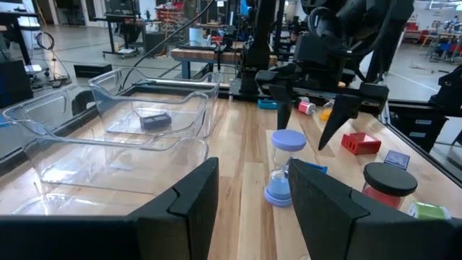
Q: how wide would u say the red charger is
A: 43 mm
